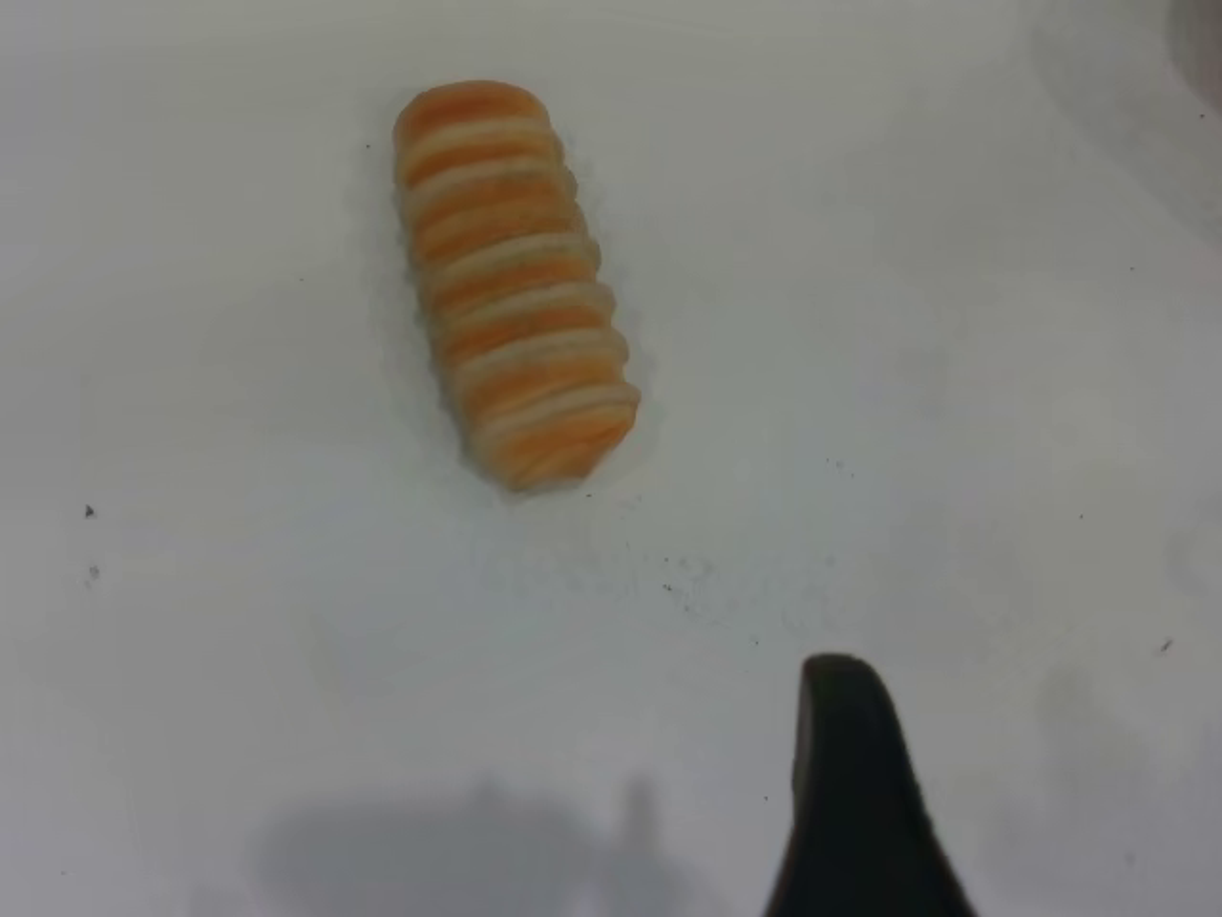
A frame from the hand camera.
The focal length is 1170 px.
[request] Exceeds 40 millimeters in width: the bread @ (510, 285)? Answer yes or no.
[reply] Yes
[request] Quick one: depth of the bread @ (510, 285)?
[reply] 13.4 inches.
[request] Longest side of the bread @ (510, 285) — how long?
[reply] About 4.9 inches, I think.
